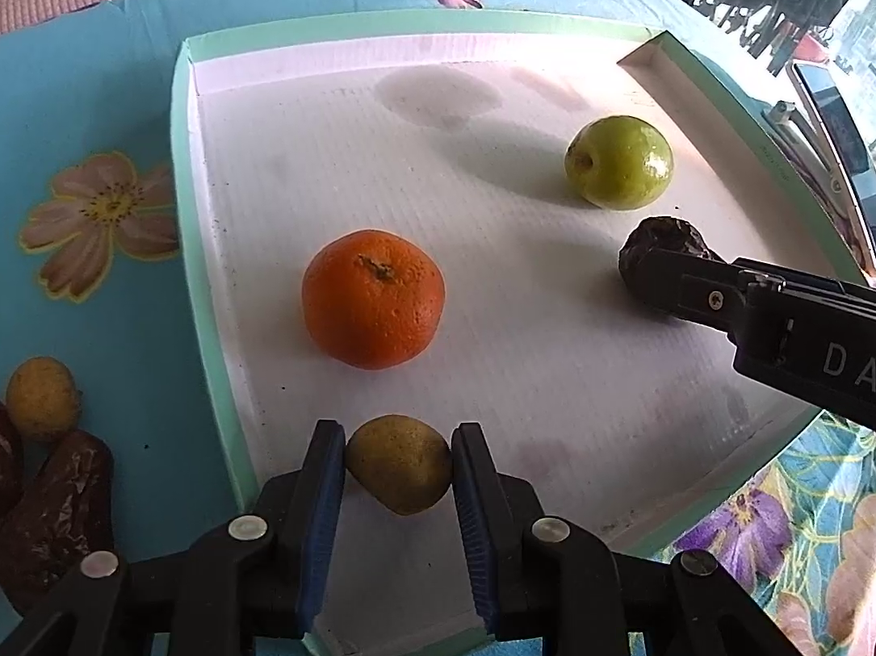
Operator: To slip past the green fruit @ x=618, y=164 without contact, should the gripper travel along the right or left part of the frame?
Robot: Left
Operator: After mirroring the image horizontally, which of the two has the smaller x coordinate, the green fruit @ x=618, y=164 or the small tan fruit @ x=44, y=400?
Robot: The green fruit
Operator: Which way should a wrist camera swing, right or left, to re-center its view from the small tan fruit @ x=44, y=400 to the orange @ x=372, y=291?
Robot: Right
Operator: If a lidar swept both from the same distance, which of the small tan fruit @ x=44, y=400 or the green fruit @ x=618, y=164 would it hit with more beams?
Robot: The green fruit
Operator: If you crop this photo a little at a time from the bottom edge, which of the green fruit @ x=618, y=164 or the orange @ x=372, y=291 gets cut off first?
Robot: The orange
